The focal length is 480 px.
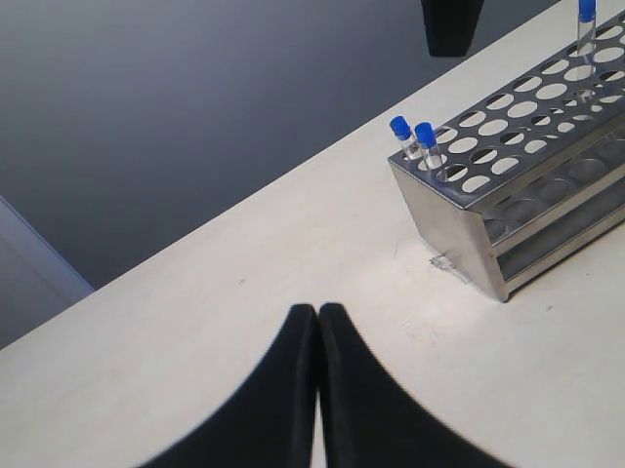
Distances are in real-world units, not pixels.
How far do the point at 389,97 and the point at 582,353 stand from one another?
85.4 centimetres

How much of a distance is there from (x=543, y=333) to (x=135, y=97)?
0.874m

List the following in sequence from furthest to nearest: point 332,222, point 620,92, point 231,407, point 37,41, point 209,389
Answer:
point 37,41, point 332,222, point 209,389, point 620,92, point 231,407

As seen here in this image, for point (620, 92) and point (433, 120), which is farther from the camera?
point (433, 120)

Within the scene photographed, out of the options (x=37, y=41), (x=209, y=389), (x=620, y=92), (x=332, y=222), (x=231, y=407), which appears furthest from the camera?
(x=37, y=41)

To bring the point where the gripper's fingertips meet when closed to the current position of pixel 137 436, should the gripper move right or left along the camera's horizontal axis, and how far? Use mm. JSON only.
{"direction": "left", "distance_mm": 151}

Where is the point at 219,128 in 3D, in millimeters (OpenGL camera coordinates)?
(-193, 178, -1013)

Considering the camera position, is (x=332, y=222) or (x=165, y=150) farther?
(x=165, y=150)

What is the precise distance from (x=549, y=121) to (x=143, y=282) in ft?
1.723

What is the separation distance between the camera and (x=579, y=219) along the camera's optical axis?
342mm

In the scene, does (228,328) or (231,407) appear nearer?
(231,407)

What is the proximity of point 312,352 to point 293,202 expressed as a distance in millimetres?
534

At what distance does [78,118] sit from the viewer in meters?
0.959

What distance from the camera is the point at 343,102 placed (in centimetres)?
105.0

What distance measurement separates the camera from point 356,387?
0.261 feet

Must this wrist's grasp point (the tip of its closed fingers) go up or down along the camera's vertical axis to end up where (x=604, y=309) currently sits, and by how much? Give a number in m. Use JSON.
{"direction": "down", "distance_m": 0.029}

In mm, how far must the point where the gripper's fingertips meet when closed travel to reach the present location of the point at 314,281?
354

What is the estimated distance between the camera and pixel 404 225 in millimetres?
473

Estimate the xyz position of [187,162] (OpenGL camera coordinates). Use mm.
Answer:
(-262, 107, -1030)

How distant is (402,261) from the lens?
43.2 centimetres

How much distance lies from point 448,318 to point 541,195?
11.0cm

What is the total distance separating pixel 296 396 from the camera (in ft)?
0.255

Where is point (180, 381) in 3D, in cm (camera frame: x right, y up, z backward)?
(-12.1, -15.8, -45.0)

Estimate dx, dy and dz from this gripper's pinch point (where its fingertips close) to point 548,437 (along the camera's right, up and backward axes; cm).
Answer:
(12.5, -8.8, -13.8)

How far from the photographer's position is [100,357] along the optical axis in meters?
0.552

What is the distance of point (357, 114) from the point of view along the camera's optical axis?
1.070 metres

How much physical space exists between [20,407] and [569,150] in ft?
1.960
